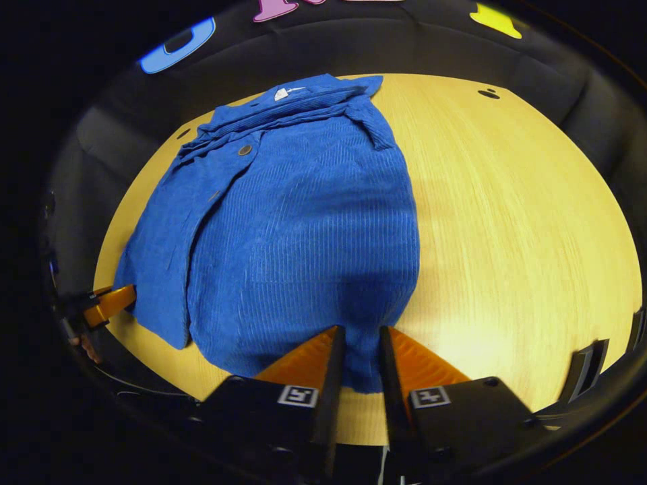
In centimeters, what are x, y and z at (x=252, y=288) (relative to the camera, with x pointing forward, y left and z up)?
(16.8, 6.0, -4.2)

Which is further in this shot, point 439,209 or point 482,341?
point 439,209

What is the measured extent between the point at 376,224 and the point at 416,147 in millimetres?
137

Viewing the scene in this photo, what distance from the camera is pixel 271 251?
175 mm

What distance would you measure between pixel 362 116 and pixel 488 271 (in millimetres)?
258

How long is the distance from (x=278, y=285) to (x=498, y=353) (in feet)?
0.625

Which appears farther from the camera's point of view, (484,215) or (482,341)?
(484,215)

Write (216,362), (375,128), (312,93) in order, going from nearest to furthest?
(216,362)
(375,128)
(312,93)

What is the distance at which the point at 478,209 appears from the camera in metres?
0.160

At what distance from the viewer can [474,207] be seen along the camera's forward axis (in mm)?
162

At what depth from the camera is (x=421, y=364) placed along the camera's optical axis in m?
0.086

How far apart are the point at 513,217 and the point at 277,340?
0.818 feet

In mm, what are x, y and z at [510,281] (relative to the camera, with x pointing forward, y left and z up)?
(125, -154, -36)

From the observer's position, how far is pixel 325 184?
0.199 metres

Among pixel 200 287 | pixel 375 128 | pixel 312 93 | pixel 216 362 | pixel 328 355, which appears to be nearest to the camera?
pixel 328 355

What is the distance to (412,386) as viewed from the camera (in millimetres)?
69

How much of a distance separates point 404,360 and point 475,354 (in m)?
0.077

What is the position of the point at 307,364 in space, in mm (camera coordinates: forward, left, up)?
(96, 11, -73)

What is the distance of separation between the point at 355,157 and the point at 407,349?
20.6 centimetres

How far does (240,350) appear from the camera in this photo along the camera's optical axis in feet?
0.499

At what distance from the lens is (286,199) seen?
201 millimetres

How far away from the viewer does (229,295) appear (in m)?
0.176
